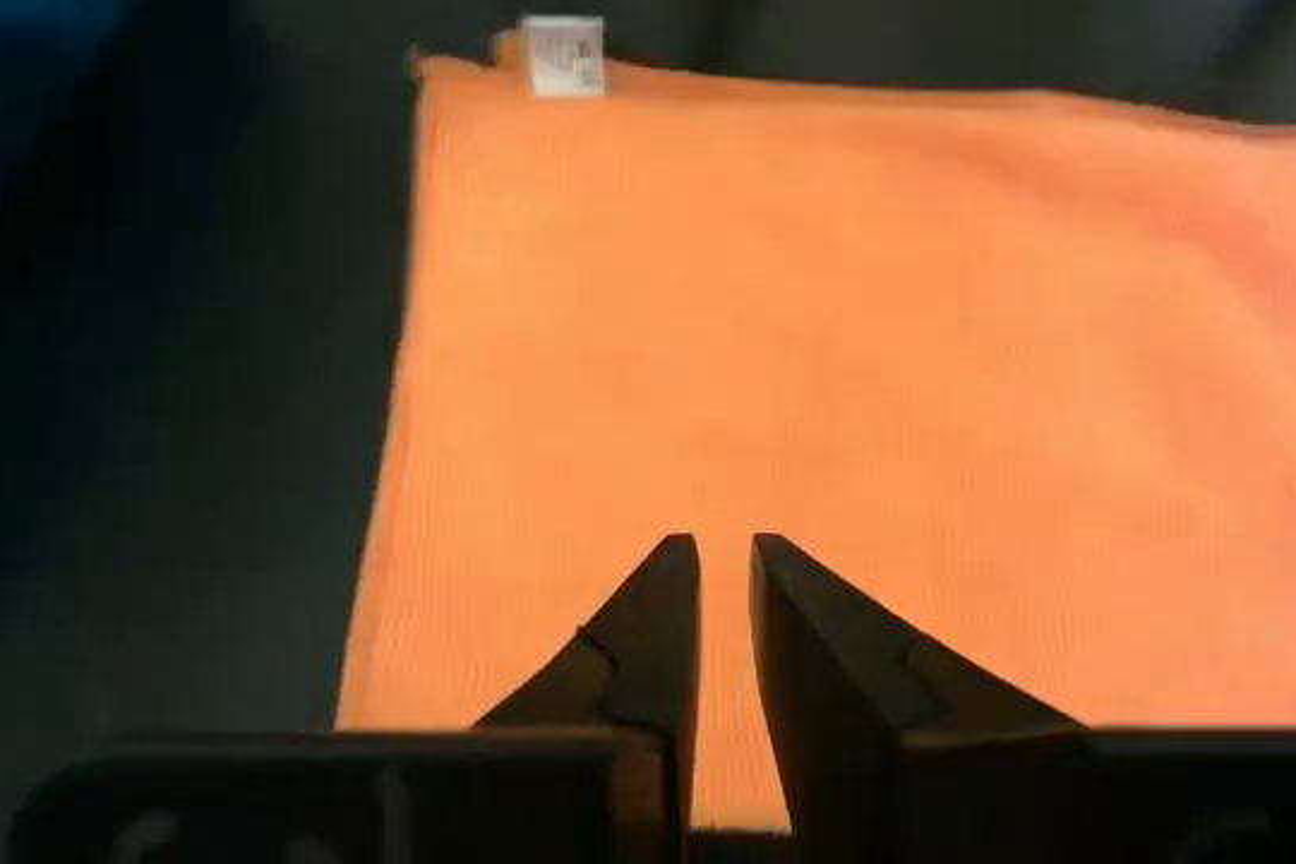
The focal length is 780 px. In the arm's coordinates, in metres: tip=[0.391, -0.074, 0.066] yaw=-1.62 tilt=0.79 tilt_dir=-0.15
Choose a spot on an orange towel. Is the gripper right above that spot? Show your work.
Orange towel: pixel (891, 411)
Spot straight below the gripper: (675, 658)
Offset right in the picture ≈ 0.055 m
Offset up in the picture ≈ 0.061 m
Picture right, in the arm's axes = (cos(yaw), sin(yaw)) = (cos(-1.62), sin(-1.62)) = (-0.049, -0.999)
Picture up, in the arm's axes = (-sin(yaw), cos(yaw)) = (0.999, -0.049)
Move = offset right * picture right + offset up * picture up = 0.055 * (-0.049, -0.999) + 0.061 * (0.999, -0.049) = (0.058, -0.058) m
Target = tip + move = (0.391, -0.074) + (0.058, -0.058) = (0.449, -0.132) m
Distance to move = sqrt(0.058^2 + (-0.058)^2) = 0.082 m
Lined up (within 0.02 m)? 0.082 >= 0.02, so no
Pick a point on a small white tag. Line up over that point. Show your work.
Small white tag: pixel (562, 56)
Spot straight below the gripper: (675, 658)
Offset right in the picture ≈ -0.033 m
Offset up in the picture ≈ 0.180 m
Picture right, in the arm's axes = (cos(yaw), sin(yaw)) = (cos(-1.62), sin(-1.62)) = (-0.049, -0.999)
Picture up, in the arm's axes = (-sin(yaw), cos(yaw)) = (0.999, -0.049)
Move = offset right * picture right + offset up * picture up = -0.033 * (-0.049, -0.999) + 0.180 * (0.999, -0.049) = (0.181, 0.024) m
Target = tip + move = (0.391, -0.074) + (0.181, 0.024) = (0.572, -0.050) m
Distance to move = sqrt(0.181^2 + 0.024^2) = 0.183 m
Lined up already (within 0.02 m)? 0.183 >= 0.02, so no
